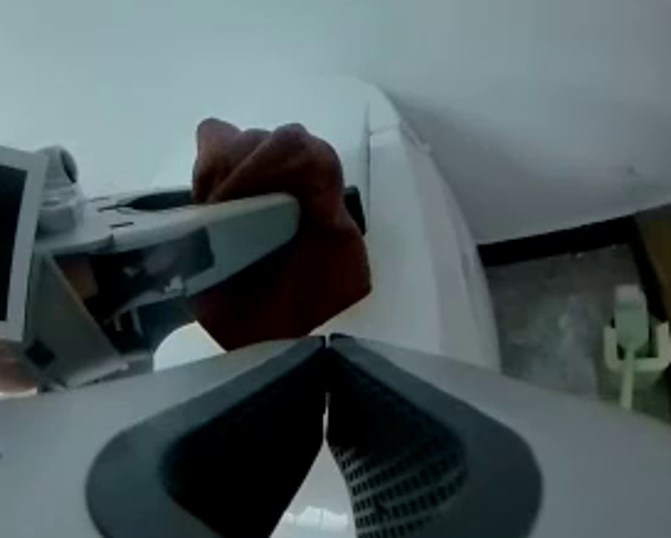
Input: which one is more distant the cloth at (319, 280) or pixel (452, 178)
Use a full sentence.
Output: Comparing pixel (452, 178) and the cloth at (319, 280), the more distant object is pixel (452, 178).
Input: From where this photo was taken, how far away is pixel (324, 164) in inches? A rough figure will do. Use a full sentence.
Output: Relative to the camera, pixel (324, 164) sits at a depth of 8 inches.
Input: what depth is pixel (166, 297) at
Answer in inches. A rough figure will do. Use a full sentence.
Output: The estimated depth of pixel (166, 297) from the camera is 6 inches.
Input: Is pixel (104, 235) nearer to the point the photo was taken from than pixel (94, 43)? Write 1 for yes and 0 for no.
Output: 1
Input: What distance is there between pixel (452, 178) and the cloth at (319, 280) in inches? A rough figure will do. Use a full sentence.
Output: The 3D distance between pixel (452, 178) and the cloth at (319, 280) comes to 14 inches.
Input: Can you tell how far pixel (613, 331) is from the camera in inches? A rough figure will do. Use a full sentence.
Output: From where the picture was taken, pixel (613, 331) is about 19 inches away.
